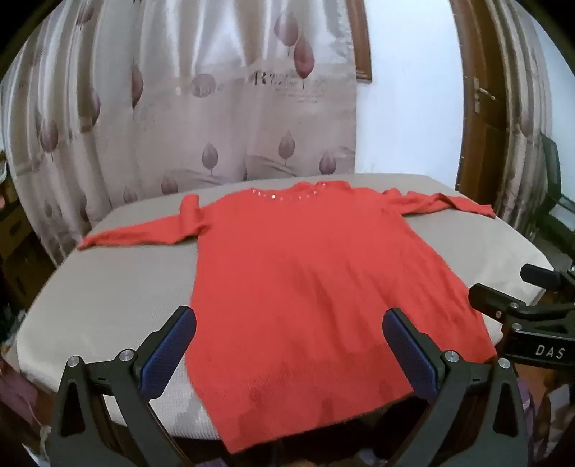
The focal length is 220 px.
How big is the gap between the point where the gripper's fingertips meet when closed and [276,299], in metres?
0.114

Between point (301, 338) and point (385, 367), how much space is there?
3.28 inches

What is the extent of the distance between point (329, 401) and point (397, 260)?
0.215 meters

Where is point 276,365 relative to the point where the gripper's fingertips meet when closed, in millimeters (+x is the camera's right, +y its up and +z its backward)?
(-10, -72, -40)

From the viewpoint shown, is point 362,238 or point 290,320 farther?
point 362,238

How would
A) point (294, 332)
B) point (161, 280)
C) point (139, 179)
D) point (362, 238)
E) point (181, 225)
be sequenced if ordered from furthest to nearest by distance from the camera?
point (139, 179), point (181, 225), point (362, 238), point (161, 280), point (294, 332)

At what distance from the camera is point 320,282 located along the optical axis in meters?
0.261

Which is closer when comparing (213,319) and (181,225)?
(213,319)

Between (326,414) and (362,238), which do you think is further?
(362,238)

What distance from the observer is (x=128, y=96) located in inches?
15.56

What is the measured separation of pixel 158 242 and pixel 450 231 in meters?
0.571

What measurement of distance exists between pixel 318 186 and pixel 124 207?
0.608m

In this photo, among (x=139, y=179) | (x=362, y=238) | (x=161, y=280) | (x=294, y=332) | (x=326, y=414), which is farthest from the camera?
(x=139, y=179)

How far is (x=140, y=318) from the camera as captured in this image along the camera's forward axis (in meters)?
0.215

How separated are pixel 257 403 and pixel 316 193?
0.452m

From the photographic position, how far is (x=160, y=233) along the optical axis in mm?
380

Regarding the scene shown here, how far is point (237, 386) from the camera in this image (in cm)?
15.2

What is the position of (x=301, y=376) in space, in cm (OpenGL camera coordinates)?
(1.1, -11.2, -16.1)

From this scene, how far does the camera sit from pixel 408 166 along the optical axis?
701mm

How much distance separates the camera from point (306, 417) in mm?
129

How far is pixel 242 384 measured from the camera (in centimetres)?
15.4

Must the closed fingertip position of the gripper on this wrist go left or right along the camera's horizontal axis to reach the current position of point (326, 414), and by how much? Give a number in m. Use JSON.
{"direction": "right", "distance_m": 0.029}

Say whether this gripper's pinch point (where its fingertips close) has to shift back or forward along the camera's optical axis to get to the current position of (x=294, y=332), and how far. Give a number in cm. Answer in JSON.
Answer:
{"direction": "forward", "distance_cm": 7.0}

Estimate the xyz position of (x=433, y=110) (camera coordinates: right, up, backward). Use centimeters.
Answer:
(54.5, 49.6, -58.6)

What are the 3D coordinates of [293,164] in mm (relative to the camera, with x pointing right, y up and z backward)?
(16, 236, -643)

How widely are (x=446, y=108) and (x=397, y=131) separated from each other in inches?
11.31

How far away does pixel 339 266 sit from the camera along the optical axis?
11.13 inches
